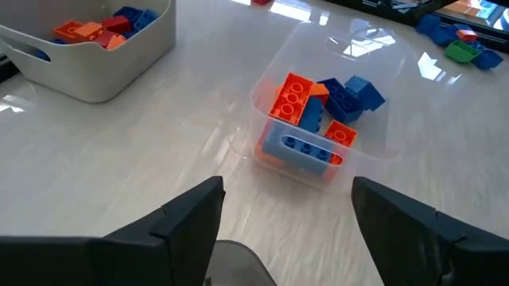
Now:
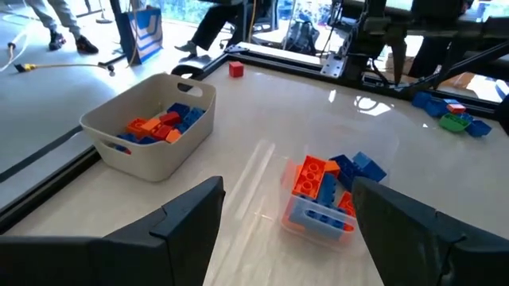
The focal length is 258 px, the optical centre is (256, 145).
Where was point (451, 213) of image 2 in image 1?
[450, 150]
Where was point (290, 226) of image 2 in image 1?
[264, 158]
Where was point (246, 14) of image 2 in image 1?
out of view
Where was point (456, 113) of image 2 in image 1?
[466, 40]
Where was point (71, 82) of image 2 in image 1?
out of view
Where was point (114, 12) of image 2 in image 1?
out of view
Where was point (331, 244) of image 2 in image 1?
[312, 180]
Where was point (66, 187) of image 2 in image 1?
out of view
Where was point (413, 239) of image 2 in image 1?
on the gripper
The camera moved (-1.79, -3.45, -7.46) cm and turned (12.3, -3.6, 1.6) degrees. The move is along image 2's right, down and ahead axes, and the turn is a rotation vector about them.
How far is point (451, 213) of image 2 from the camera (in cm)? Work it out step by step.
Same point in image 1: (450, 150)
Lens distortion: small
Without the rotation = (450, 150) rotated by (-12.3, 3.6, -1.6) degrees = (483, 202)
Parallax in x = 483 - 451 = 32 px
Pixels from centre = 483 - 256 = 227 px
Depth = (focal length * move right - pixels from centre * move ahead) / parallax = (258 * (-1.79) - 227 * (-7.46)) / 32 = (-461.82 - (-1693.42)) / 32 = 1231.6 / 32 = 38.5 cm
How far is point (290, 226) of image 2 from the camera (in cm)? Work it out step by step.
Same point in image 1: (264, 158)
Lens distortion: small
Without the rotation = (264, 158) rotated by (-12.3, 3.6, -1.6) degrees = (282, 215)
Parallax in y = 215 - 226 = -11 px
Pixels from centre = 215 - 145 = 70 px
Depth = (focal length * move down - pixels from centre * move ahead) / parallax = (258 * (-3.45) - 70 * (-7.46)) / (-11) = (-890.1 - (-522.2)) / (-11) = -367.9 / (-11) = 33.4 cm
